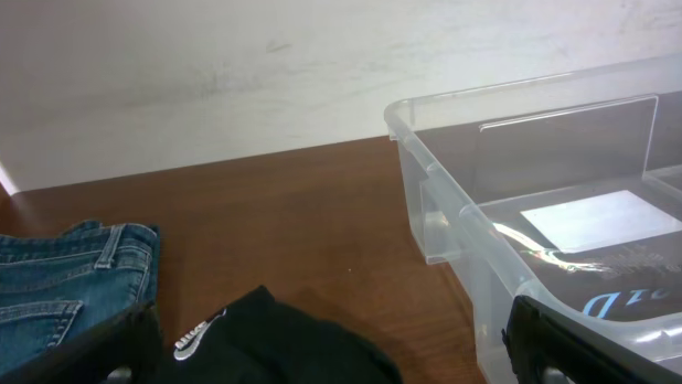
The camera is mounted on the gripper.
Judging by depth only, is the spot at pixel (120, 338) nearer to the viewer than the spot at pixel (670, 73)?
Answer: yes
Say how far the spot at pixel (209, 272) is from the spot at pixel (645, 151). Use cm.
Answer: approximately 49.5 cm
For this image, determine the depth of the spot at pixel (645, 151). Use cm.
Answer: approximately 39.5 cm
